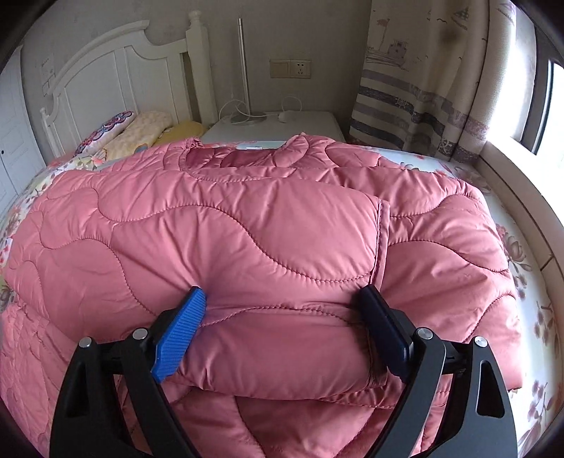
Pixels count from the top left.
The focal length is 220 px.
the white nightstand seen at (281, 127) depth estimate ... 27 inches
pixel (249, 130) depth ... 27 inches
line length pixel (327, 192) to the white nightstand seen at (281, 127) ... 27 inches
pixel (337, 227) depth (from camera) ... 4 inches
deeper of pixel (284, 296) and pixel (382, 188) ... pixel (382, 188)
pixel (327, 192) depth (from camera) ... 5 inches
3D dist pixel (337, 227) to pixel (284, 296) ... 2 inches
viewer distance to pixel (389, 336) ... 3 inches
